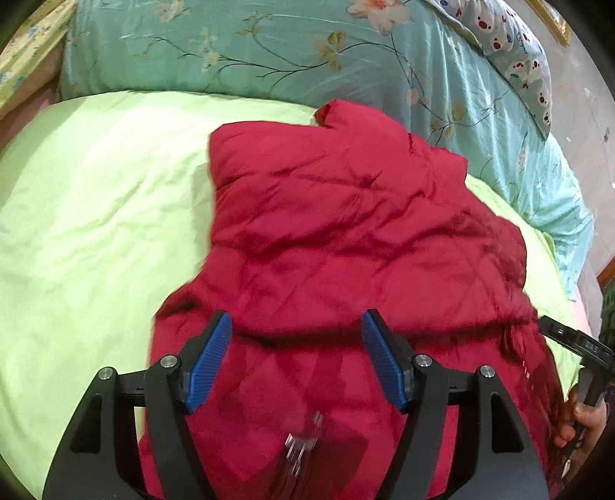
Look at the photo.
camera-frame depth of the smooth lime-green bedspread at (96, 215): 16.3 centimeters.
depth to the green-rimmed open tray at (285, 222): Not in the image.
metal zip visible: Yes.
